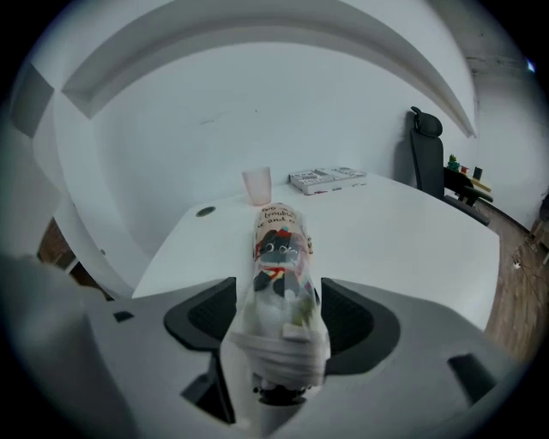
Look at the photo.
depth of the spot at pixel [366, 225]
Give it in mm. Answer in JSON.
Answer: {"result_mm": 226}
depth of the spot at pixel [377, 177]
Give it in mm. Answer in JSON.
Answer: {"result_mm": 448}
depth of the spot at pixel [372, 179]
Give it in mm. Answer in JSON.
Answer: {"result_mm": 430}
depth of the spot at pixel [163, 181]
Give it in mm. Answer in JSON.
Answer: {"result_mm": 409}
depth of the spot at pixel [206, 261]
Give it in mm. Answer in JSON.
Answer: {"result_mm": 211}
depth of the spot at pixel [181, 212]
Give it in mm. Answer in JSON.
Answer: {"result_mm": 482}
